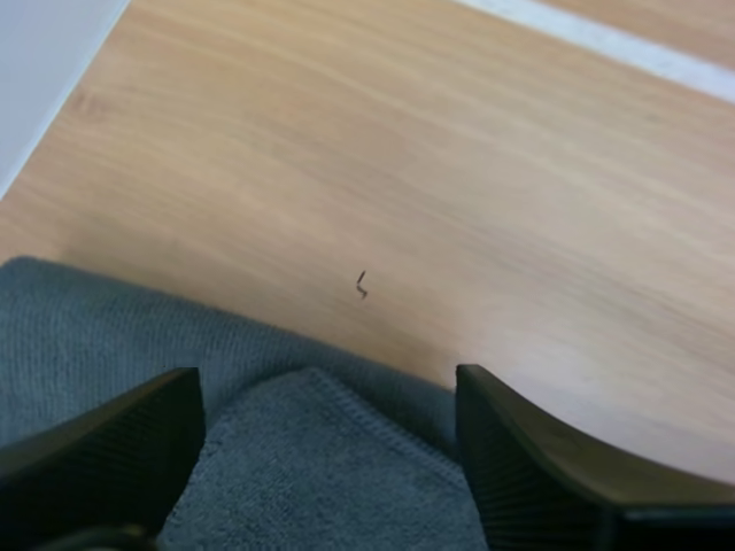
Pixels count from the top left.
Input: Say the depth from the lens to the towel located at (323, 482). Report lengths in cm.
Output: Roughly 14.7 cm from the viewpoint.
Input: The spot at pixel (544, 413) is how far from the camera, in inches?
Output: 3.3 in, roughly.
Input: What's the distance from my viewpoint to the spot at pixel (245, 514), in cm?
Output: I'd estimate 14.7 cm.
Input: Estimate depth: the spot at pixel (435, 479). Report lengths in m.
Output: Estimated at 0.145 m.
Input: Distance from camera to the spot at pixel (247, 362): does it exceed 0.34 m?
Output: No.
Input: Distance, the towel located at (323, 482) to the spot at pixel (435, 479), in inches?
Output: Approximately 1.5 in.
